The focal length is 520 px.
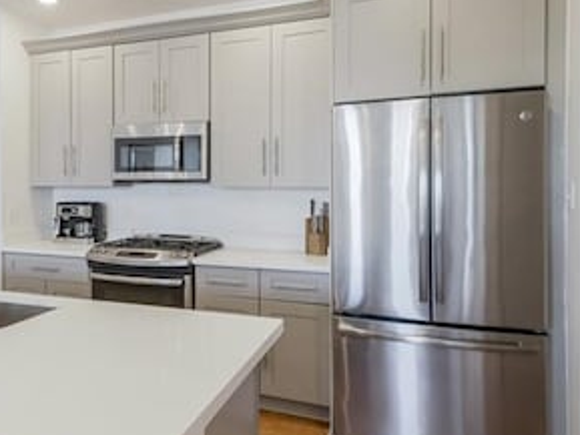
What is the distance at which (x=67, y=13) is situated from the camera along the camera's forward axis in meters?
3.42

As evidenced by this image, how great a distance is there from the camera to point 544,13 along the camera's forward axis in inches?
101

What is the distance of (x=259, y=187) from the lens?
3386 mm

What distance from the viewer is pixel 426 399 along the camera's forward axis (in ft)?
8.82

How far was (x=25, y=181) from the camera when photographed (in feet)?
11.7

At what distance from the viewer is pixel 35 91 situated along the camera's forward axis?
3570mm

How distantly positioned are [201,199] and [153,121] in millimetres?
671

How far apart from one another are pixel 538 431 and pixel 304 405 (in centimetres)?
112

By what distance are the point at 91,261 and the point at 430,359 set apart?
6.40ft

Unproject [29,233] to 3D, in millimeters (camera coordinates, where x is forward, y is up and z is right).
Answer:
(3662, -131, -1997)

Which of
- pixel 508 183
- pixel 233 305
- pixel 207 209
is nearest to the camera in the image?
pixel 508 183

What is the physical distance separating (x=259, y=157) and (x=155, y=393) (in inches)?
96.5

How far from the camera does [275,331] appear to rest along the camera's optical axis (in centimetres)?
155

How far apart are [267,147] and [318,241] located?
66cm

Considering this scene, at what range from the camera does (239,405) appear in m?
1.46

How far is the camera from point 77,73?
3.50 m

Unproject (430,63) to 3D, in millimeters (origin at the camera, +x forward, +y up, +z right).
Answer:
(2649, 739, 625)

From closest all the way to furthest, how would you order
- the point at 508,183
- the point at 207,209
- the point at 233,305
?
the point at 508,183, the point at 233,305, the point at 207,209

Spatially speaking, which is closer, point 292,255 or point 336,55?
point 336,55

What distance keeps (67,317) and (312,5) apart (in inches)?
94.9

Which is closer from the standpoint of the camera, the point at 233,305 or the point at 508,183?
the point at 508,183

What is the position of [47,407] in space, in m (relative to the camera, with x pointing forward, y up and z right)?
(0.91, -0.35, -0.45)
